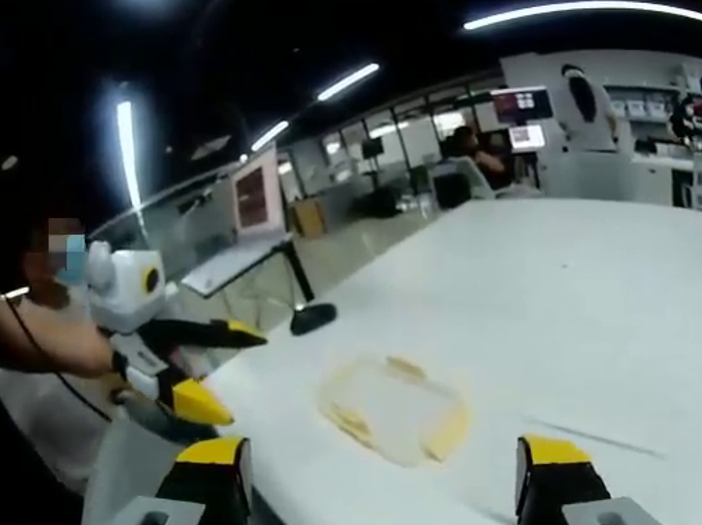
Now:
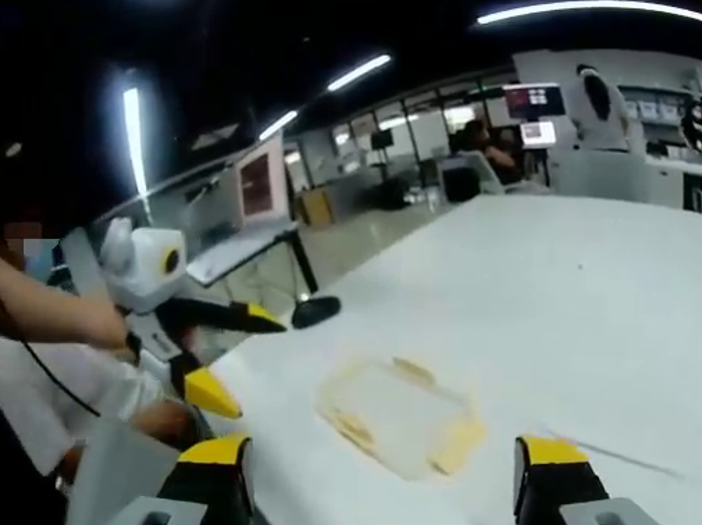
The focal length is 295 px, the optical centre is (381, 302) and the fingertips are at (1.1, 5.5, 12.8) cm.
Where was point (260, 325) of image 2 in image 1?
[243, 340]
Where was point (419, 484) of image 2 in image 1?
[414, 471]
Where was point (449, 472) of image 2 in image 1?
[442, 459]
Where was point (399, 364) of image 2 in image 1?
[393, 363]
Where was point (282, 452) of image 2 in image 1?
[282, 448]
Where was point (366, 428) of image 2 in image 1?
[363, 421]
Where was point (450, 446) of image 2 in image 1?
[443, 435]
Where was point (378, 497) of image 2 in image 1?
[376, 485]
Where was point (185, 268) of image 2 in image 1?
[172, 285]
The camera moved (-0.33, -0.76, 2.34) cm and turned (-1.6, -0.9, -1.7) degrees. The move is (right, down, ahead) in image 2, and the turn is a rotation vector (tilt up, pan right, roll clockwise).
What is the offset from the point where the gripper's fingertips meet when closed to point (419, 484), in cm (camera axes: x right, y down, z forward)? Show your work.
In image 1: (414, 471)
Lens distortion: too large to triangulate
Depth ~ 22.5 cm
Right of the camera ~ 3.3 cm
Down from the camera ~ 16.2 cm
From the fingertips = (right, down, depth) - fingertips = (3.3, 16.2, 22.5) - (1.1, 5.5, 12.8) = (2.2, 10.7, 9.7) cm
Between the fingers? no
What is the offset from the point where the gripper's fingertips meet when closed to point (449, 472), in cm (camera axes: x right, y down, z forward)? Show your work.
In image 1: (442, 459)
Lens distortion: too large to triangulate
Depth ~ 22.6 cm
Right of the camera ~ 6.0 cm
Down from the camera ~ 15.2 cm
From the fingertips = (right, down, depth) - fingertips = (6.0, 15.2, 22.6) - (1.1, 5.5, 12.8) = (4.9, 9.7, 9.8) cm
Between the fingers? no
